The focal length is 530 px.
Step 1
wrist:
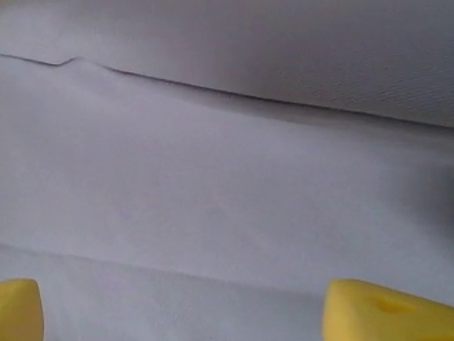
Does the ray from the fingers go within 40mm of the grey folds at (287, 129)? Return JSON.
{"result": true}
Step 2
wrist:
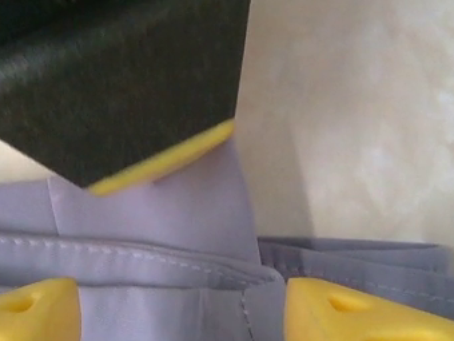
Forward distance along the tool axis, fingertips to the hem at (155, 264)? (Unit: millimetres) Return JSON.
{"result_mm": 57}
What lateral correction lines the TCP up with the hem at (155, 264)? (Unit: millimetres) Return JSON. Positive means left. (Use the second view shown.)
{"left_mm": 8}
